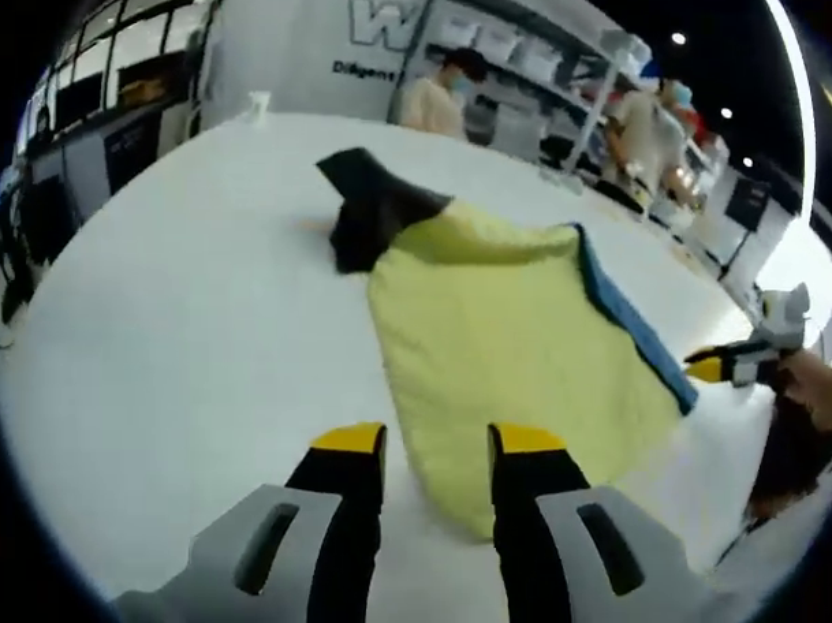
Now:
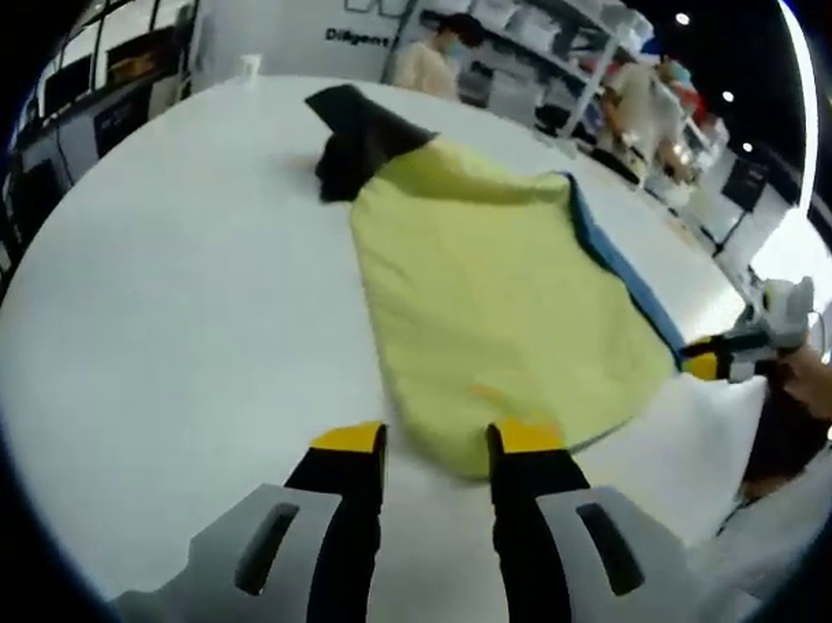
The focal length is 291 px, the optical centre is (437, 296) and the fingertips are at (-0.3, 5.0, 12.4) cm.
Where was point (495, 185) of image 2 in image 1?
[507, 246]
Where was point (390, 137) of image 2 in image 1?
[404, 205]
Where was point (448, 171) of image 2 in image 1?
[463, 237]
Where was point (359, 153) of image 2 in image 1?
[374, 223]
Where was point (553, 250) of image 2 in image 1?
[563, 307]
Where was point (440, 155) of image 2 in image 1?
[454, 222]
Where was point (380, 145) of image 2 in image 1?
[395, 214]
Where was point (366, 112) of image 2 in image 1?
[380, 181]
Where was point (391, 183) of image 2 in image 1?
[407, 253]
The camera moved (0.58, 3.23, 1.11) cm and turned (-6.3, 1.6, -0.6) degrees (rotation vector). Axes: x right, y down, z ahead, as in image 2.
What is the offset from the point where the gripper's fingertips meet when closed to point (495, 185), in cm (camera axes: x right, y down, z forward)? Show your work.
Same point in image 1: (507, 246)
Lens distortion: too large to triangulate
Depth ≈ 30.4 cm
Right of the camera ≈ 6.5 cm
Down from the camera ≈ -12.4 cm
From the fingertips = (right, down, depth) - fingertips = (6.5, -12.4, 30.4) - (-0.3, 5.0, 12.4) = (6.8, -17.4, 18.0) cm
Would closing now pinch that exact spot? no
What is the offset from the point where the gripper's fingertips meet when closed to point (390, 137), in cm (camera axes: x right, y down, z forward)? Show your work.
Same point in image 1: (404, 205)
Lens distortion: too large to triangulate
Depth ≈ 22.3 cm
Right of the camera ≈ -4.1 cm
Down from the camera ≈ -13.8 cm
From the fingertips = (right, down, depth) - fingertips = (-4.1, -13.8, 22.3) - (-0.3, 5.0, 12.4) = (-3.8, -18.8, 9.9) cm
Would closing now pinch that exact spot? no
